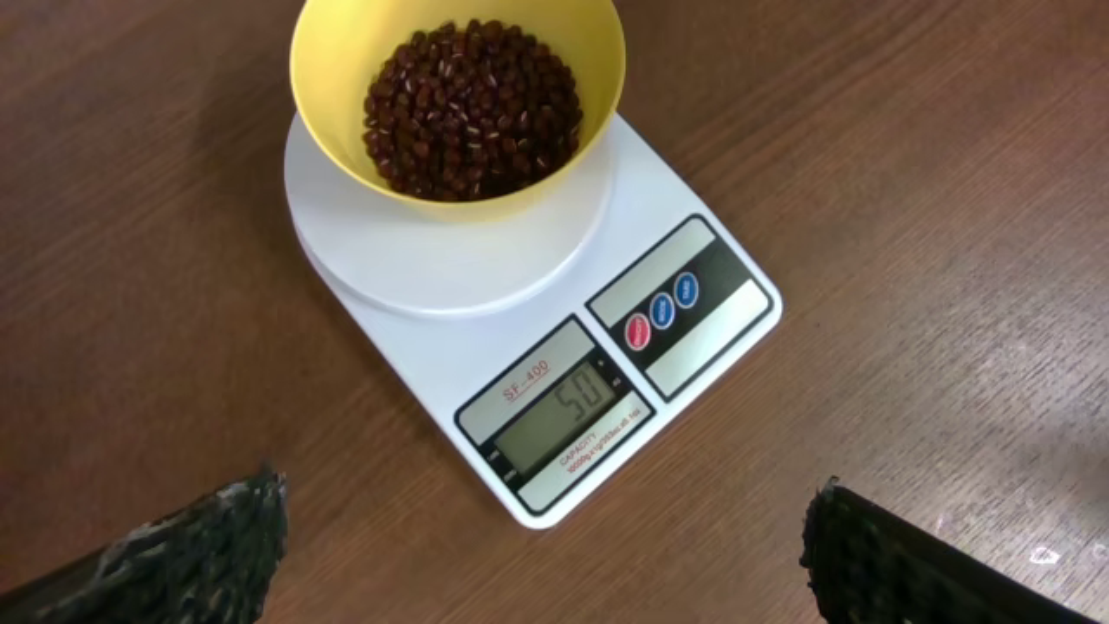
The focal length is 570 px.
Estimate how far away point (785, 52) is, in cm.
29.8
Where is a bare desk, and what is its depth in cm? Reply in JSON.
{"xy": [971, 208], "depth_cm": 28.0}
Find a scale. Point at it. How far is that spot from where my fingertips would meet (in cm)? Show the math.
Where the fingertips would meet: at (550, 512), depth: about 9.5 cm
Scale: at (435, 279), depth: about 23.3 cm
Forward = object depth - fingertip depth = 23.3 - 9.5 = 13.8 cm
Right of the fingertips: about -4.9 cm
Down from the fingertips: about -4.8 cm
Straight-line distance = sqrt(forward^2 + right^2 + down^2) = sqrt(13.8^2 + (-4.9)^2 + (-4.8)^2) = 15.4 cm
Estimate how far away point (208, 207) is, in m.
0.28
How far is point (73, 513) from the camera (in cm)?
24.3
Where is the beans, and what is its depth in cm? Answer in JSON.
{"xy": [472, 108], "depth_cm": 23.1}
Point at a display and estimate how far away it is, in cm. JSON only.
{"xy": [558, 416], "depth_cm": 23.7}
